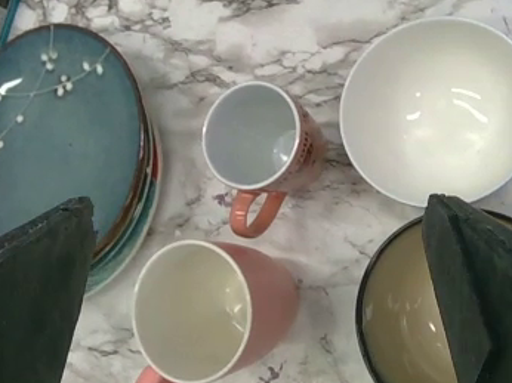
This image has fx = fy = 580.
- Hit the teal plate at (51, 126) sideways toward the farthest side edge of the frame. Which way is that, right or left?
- Right.
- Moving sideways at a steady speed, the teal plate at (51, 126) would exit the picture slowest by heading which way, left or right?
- Right.
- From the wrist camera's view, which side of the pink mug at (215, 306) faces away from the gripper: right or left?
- Left.
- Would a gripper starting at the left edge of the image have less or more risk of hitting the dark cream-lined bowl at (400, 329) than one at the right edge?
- Less.
